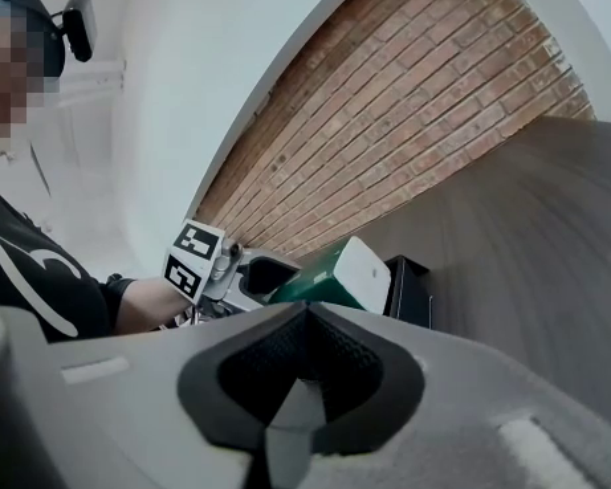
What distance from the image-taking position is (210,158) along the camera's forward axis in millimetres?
845

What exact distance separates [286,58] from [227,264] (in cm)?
67.6

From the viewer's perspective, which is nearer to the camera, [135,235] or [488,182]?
[488,182]

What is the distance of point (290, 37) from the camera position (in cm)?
40.5

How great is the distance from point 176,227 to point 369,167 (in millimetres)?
1475

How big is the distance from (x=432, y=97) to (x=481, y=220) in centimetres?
41.1

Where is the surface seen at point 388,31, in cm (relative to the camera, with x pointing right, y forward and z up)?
(25.1, 36.1, 61.8)

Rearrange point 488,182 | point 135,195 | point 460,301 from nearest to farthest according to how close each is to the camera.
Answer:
point 460,301, point 488,182, point 135,195

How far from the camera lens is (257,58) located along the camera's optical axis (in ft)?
1.590

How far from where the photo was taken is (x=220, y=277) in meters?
0.253

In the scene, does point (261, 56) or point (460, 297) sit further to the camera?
point (261, 56)

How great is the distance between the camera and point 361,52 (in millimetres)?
437

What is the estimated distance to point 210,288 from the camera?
0.797 feet

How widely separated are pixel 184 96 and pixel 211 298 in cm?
102.8

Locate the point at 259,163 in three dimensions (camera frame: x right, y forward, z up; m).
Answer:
(-0.221, 0.873, 0.374)

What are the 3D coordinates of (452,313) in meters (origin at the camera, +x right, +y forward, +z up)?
(0.185, 0.221, -0.094)

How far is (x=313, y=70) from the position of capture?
1.759 feet

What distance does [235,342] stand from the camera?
68 millimetres

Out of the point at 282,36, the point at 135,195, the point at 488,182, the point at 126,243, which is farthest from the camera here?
the point at 126,243

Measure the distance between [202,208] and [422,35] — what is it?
1533mm

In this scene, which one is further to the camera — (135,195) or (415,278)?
(135,195)

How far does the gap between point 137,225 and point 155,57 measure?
87.80 inches

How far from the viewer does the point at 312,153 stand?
0.718 m
